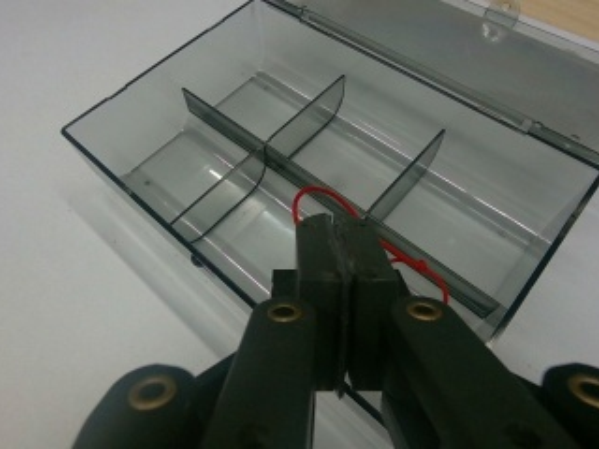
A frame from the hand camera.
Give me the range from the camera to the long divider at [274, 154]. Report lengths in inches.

Roughly 7.6in from the viewpoint.

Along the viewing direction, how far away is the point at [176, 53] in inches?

The camera is 7.7in from the point at [176, 53].

